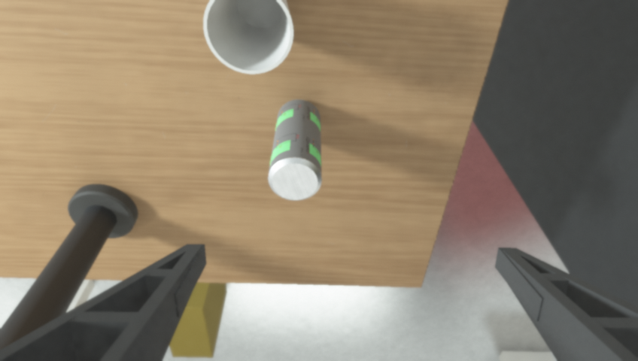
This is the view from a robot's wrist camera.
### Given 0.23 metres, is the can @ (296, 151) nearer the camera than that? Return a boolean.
False

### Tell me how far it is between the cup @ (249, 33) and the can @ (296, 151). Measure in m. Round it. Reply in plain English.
From the cup @ (249, 33) to the can @ (296, 151) it is 0.14 metres.

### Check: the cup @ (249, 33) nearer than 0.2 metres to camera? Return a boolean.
False

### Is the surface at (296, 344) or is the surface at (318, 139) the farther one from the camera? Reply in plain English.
For the surface at (296, 344) versus the surface at (318, 139), the deeper object is the surface at (296, 344).

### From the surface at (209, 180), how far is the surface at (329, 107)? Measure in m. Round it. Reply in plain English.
The distance of the surface at (209, 180) from the surface at (329, 107) is about 0.20 metres.

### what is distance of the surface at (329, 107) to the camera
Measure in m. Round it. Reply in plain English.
The picture puts the surface at (329, 107) at a depth of 0.50 metres.

